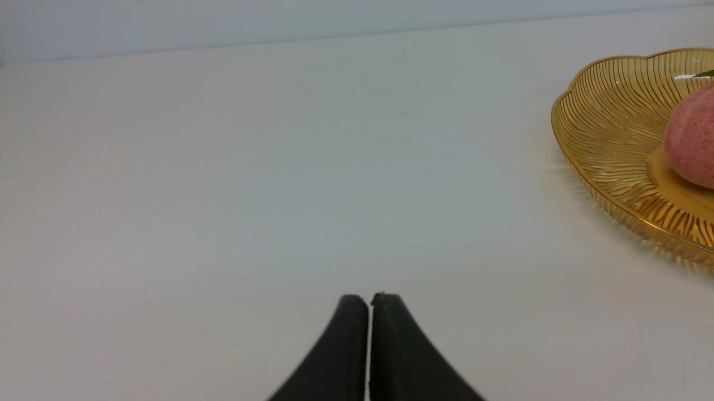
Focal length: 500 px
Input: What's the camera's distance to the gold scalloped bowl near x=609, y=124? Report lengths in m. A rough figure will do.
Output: 0.38
